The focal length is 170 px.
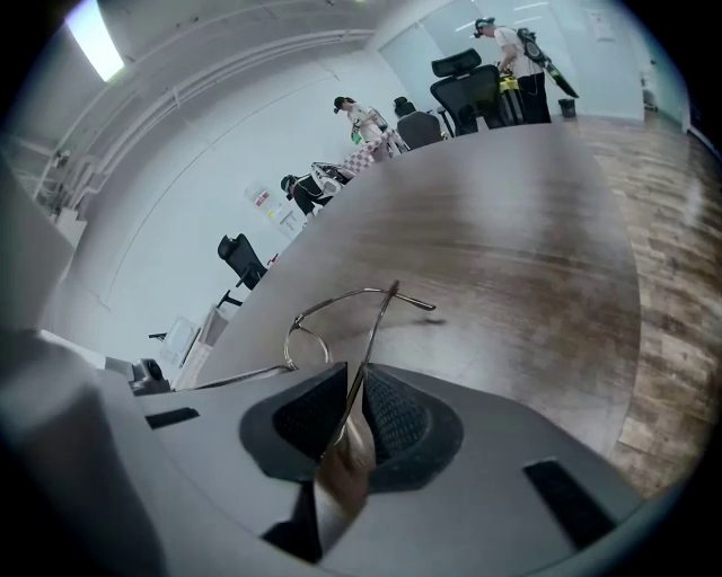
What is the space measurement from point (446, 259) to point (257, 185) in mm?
2264

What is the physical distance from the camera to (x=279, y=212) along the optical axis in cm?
185.6

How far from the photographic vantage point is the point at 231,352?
0.369 m

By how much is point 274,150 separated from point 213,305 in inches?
83.89

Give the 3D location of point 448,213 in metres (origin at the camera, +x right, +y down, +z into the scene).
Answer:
(0.123, -0.092, 0.204)

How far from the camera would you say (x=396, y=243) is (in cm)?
23.2

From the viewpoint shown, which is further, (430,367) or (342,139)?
(342,139)

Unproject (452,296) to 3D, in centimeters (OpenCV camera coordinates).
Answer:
(8.5, 1.4, 13.9)

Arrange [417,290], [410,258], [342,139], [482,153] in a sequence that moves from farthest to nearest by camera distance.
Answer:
[342,139] → [482,153] → [410,258] → [417,290]

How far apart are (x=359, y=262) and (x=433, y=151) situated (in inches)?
15.85

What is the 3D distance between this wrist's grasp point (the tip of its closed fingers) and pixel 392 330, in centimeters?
6.5

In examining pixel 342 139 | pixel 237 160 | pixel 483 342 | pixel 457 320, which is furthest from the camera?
pixel 342 139

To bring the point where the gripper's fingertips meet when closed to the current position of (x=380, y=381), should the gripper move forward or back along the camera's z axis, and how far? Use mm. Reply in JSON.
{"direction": "back", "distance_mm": 21}

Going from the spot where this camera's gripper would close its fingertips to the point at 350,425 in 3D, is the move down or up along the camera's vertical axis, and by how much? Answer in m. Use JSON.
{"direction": "down", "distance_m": 0.071}

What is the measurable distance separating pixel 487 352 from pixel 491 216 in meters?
0.150

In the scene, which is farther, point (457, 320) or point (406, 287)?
point (406, 287)

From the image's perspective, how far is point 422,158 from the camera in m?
0.384

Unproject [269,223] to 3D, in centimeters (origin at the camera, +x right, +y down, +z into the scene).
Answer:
(-110.8, -73.1, 193.8)

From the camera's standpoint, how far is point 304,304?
0.282 m

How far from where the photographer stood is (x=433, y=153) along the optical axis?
365 millimetres

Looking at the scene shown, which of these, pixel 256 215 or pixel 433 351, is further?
pixel 256 215

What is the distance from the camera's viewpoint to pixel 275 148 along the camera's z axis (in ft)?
5.695

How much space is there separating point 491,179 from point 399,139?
227.0 cm

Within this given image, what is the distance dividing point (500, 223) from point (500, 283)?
0.077m

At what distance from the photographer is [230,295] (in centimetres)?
185.5

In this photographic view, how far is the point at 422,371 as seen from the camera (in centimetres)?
11.9

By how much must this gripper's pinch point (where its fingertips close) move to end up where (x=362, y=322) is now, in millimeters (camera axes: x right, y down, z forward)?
(13, -7, 78)
